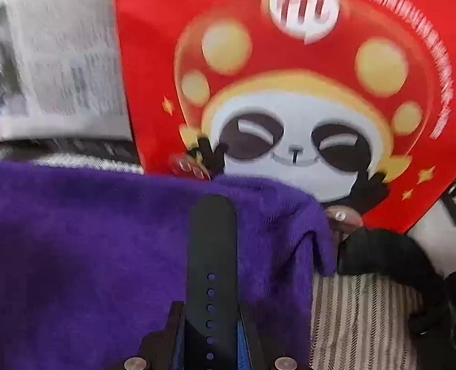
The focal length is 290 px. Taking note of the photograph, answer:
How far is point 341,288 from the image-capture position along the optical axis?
0.19 m

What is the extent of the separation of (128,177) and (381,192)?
0.17 m

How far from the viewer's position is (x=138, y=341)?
14.6 centimetres

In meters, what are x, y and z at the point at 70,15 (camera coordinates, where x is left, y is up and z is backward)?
(0.095, 0.114, -0.137)

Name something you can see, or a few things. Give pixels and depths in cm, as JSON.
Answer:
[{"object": "black watch strap", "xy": [211, 247], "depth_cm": 11.3}, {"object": "black buckled strap", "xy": [433, 290], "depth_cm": 16.0}, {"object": "purple towel", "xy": [65, 271], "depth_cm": 17.0}]

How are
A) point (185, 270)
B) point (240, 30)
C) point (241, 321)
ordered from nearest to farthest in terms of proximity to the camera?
1. point (241, 321)
2. point (240, 30)
3. point (185, 270)

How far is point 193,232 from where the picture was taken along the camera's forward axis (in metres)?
0.12

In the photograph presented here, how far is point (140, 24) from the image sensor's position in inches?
5.45

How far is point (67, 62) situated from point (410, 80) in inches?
8.12

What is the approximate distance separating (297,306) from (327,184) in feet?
0.27

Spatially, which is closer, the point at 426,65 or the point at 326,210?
the point at 426,65

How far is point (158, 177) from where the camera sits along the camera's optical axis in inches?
7.46

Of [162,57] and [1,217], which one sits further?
[1,217]

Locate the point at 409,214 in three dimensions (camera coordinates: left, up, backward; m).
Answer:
(-0.136, -0.015, -0.181)

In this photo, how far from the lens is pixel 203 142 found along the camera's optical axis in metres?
0.18

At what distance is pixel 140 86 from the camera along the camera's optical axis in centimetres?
16.8

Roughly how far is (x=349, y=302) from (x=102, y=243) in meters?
0.18

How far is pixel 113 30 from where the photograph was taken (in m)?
0.14
